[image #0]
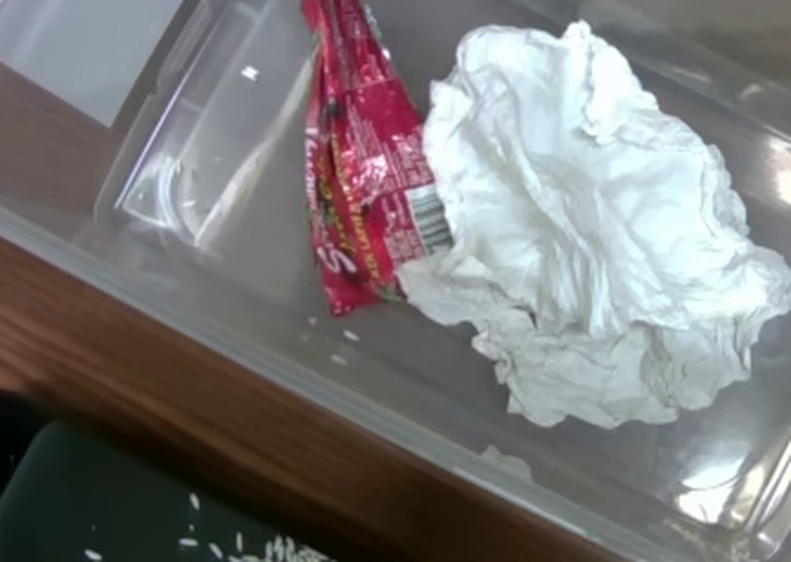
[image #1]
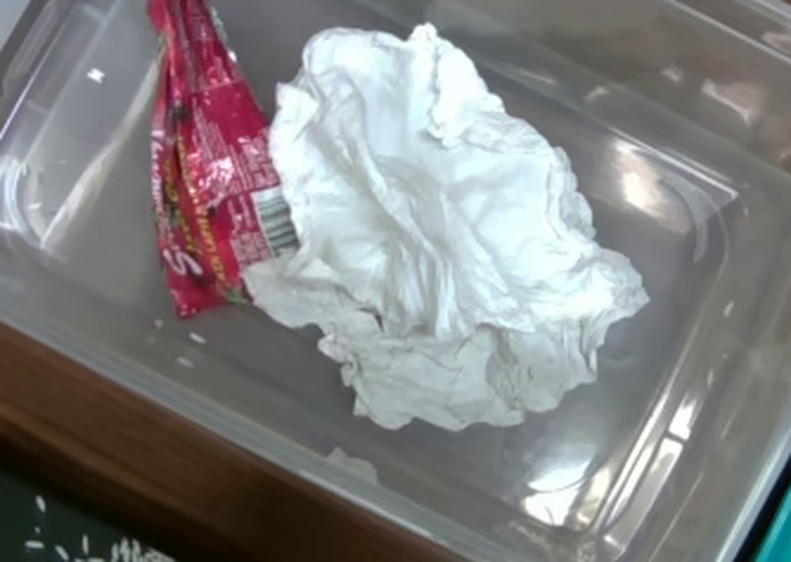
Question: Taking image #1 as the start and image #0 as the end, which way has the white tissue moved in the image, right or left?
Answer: Right.

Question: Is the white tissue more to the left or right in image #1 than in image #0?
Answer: Left.

